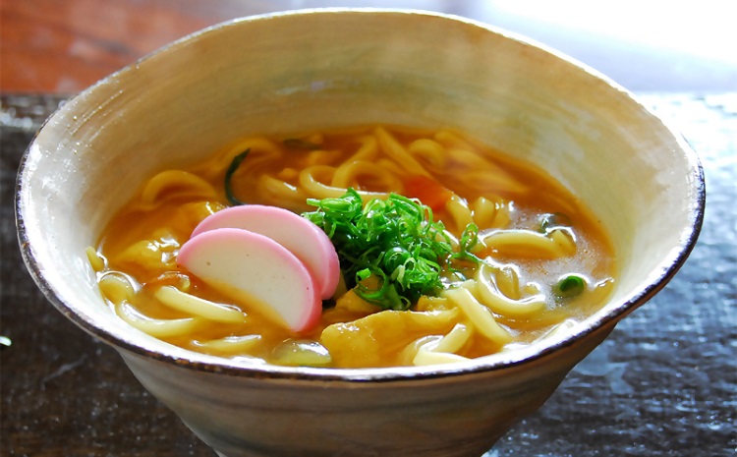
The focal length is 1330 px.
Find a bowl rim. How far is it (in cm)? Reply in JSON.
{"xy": [398, 371], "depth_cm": 35.8}
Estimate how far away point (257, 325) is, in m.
0.433
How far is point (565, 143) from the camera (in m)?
0.493
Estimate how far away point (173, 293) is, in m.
0.442
